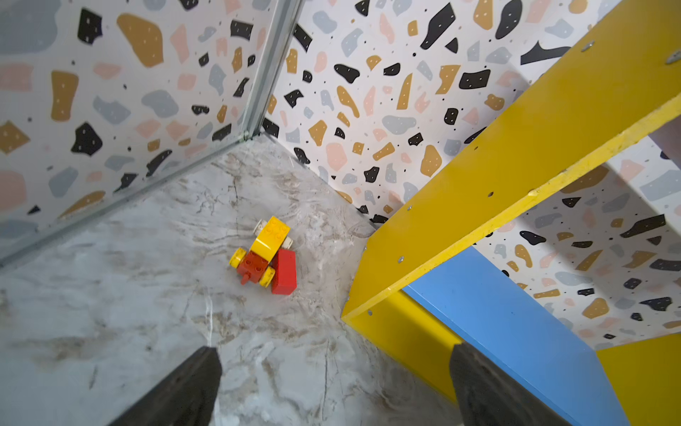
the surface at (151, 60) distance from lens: 0.29 meters
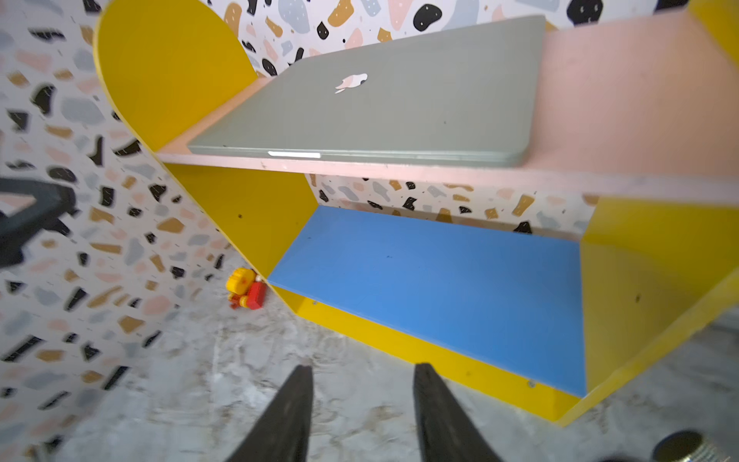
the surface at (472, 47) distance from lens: 0.22 meters
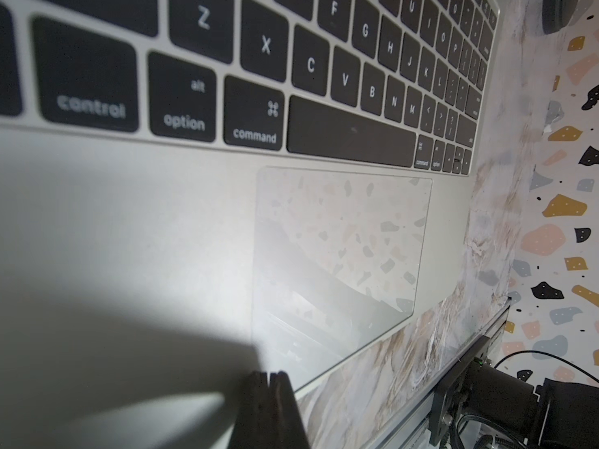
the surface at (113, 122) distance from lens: 0.05 meters
